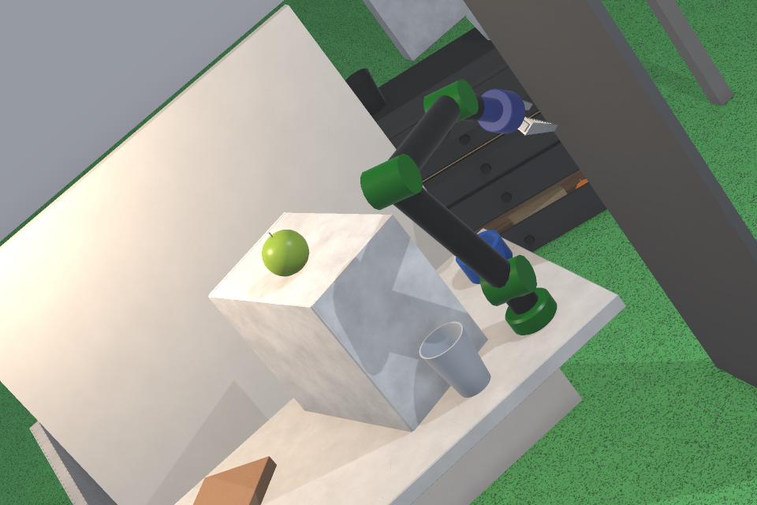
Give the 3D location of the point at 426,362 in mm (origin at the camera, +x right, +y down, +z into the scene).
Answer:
(80, 181, 2751)

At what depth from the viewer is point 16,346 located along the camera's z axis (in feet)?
10.49

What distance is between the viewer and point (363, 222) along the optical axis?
9.206 feet

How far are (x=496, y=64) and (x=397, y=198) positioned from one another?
5.695ft

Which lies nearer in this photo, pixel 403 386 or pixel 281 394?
pixel 403 386

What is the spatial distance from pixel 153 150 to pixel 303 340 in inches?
23.94

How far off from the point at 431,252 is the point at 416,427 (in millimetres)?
741

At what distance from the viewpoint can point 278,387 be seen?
3.42 metres

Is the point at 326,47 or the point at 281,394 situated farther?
the point at 326,47

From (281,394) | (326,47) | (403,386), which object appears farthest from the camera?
(326,47)

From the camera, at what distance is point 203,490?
302.2 cm

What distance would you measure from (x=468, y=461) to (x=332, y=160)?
0.75 meters

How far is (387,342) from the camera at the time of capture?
2.76m

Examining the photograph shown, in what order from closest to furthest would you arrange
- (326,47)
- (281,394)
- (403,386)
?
(403,386), (281,394), (326,47)

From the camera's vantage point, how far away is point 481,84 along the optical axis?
159.43 inches

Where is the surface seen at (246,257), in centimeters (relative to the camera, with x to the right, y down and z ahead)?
(-23.6, 0.9, 298.9)

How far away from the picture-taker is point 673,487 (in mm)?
3289

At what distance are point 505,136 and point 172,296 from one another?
1.26m

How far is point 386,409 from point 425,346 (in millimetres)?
125

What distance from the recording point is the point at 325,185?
3358mm

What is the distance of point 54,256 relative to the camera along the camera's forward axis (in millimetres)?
3184

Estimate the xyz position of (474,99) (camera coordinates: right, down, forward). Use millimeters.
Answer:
(167, -267, 2918)

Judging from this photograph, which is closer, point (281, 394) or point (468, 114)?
point (468, 114)
